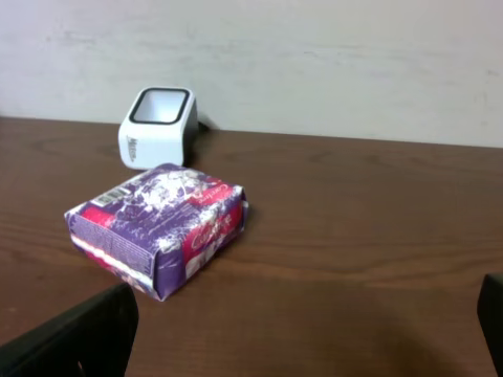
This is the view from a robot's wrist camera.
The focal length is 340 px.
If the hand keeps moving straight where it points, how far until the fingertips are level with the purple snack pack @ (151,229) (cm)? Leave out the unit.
17
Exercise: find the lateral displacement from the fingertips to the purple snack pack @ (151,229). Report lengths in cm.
left: 13
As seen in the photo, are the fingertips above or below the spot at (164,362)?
above
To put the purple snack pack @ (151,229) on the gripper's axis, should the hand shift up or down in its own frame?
down
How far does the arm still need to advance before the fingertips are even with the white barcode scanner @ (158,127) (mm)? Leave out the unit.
374
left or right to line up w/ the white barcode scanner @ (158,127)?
left
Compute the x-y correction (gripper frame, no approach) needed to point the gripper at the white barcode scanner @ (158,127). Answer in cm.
left: 19 and down: 4
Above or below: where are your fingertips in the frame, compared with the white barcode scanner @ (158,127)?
below
